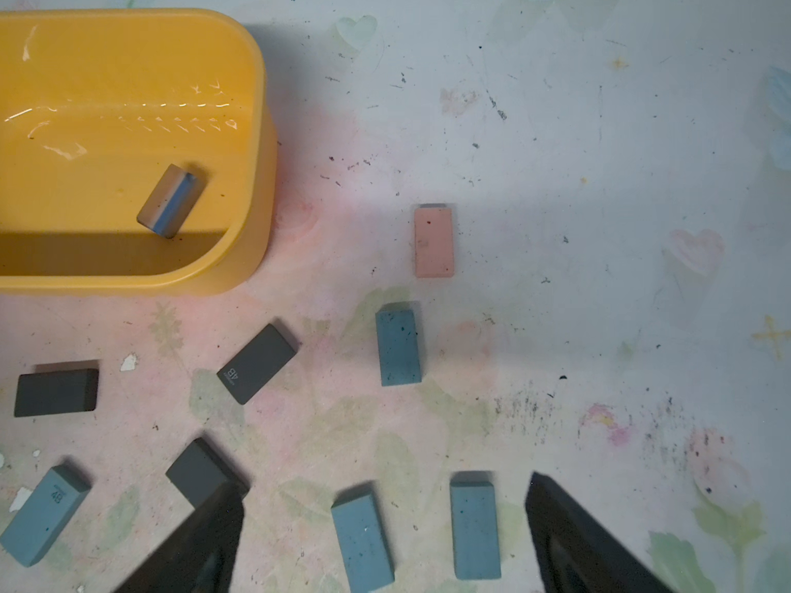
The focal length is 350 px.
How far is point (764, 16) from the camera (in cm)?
28.4
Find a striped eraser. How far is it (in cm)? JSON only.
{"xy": [173, 198], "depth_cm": 23.5}
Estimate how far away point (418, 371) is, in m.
0.22
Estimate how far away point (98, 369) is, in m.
0.23
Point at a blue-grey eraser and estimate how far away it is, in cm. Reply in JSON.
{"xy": [35, 527], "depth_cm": 20.3}
